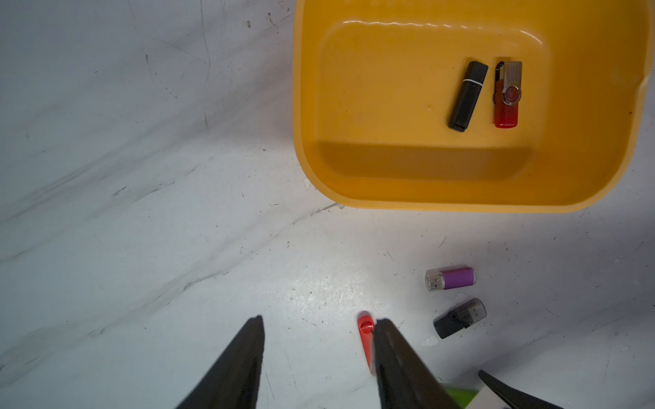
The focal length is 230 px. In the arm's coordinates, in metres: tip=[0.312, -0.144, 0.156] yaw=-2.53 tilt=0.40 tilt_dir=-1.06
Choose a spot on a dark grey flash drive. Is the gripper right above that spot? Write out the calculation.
Dark grey flash drive: at (476, 71)
Spot straight below the gripper: (317, 244)
Error right in the picture ≈ 0.143 m
Error up in the picture ≈ 0.150 m
Picture right, in the arm's axes = (cos(yaw), sin(yaw)) = (cos(-2.53), sin(-2.53)) = (-0.819, -0.574)
Picture up, in the arm's axes = (-sin(yaw), cos(yaw)) = (0.574, -0.819)
Move = error right · picture right + error up · picture up = 0.143 · (-0.819, -0.574) + 0.150 · (0.574, -0.819) = (-0.031, -0.205) m
Target = tip + move = (0.312, -0.144) + (-0.031, -0.205) = (0.281, -0.349) m
Length of the move = √((-0.031)² + (-0.205)²) = 0.207 m
Lined up (within 0.02 m)? 0.207 ≥ 0.02, so no
